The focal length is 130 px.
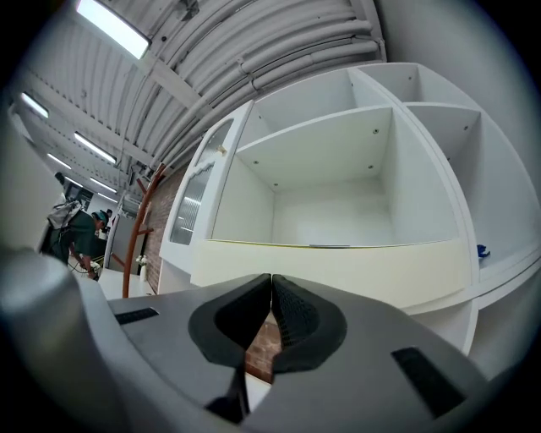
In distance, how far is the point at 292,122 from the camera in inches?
19.64

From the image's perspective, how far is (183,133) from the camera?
1515 mm

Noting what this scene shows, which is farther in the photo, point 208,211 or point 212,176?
point 212,176

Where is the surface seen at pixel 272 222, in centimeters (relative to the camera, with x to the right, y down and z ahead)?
(0.3, 3.6, 47.7)

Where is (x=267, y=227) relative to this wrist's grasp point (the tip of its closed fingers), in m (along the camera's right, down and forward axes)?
(-0.008, -0.002, 0.335)

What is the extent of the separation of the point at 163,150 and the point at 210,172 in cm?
209.4

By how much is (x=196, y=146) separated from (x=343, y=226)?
1897 millimetres

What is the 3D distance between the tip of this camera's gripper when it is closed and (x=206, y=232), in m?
0.19

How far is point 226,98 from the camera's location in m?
0.94

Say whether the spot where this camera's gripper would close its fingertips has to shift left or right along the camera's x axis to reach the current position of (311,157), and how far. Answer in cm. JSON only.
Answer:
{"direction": "right", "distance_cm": 11.4}

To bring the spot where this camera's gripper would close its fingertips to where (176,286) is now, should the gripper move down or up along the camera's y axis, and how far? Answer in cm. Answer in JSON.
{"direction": "down", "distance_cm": 22.5}

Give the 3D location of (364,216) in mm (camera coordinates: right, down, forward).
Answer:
(274, 11, 329)

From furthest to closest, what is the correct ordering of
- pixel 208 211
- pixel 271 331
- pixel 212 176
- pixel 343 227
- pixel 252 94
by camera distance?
pixel 252 94 → pixel 271 331 → pixel 343 227 → pixel 212 176 → pixel 208 211

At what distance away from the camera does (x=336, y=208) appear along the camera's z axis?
15.00 inches

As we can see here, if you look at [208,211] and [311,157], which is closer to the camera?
[208,211]

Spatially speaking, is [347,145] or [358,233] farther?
[358,233]

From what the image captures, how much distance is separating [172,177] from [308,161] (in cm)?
263.7

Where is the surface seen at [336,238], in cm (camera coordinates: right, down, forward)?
(19.1, 7.4, 35.3)

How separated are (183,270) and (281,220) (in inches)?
13.38

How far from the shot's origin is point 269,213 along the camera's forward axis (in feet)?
1.52

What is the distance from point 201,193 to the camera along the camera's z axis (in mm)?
333

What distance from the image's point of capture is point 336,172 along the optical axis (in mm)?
362

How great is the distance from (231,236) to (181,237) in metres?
0.16

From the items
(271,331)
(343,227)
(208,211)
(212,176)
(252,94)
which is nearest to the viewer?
(208,211)

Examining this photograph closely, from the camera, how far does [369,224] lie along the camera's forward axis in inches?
12.41

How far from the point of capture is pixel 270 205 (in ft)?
1.58

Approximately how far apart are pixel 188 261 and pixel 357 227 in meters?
0.45
